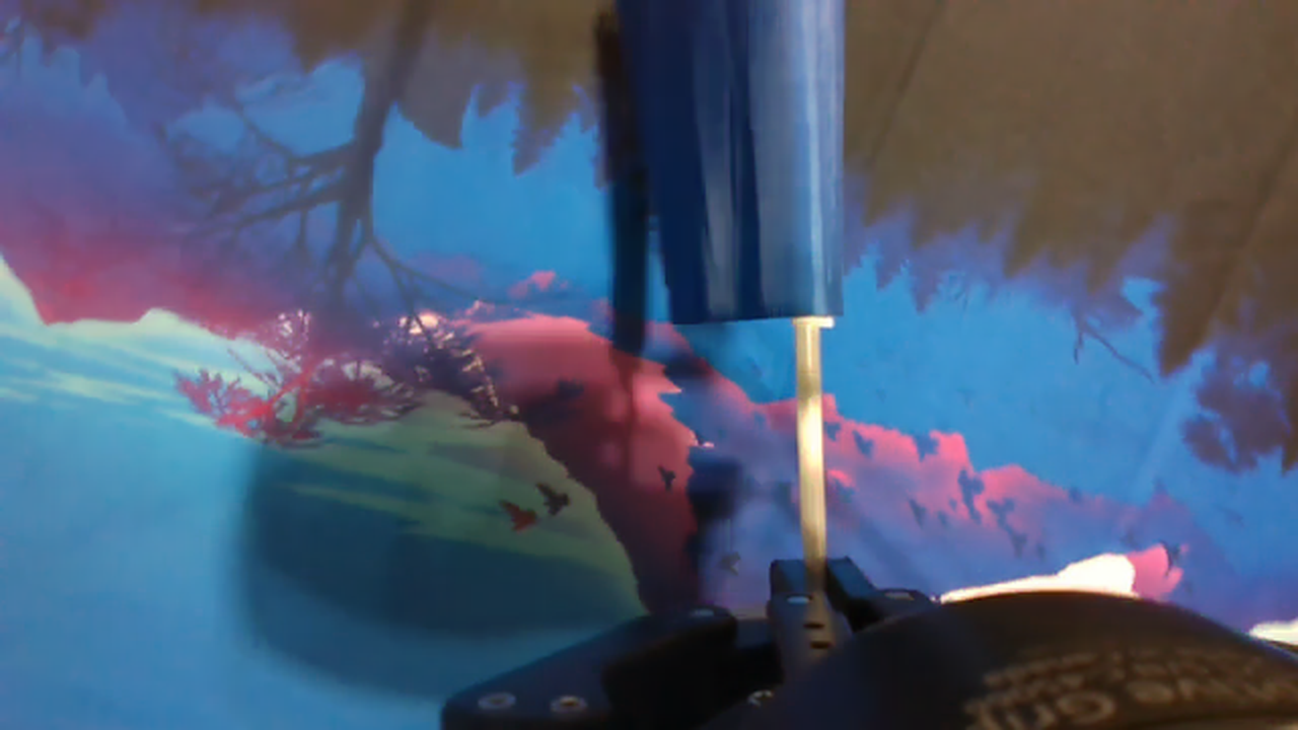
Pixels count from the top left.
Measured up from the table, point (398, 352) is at 0 centimeters.
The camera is 46 centimeters above the table.
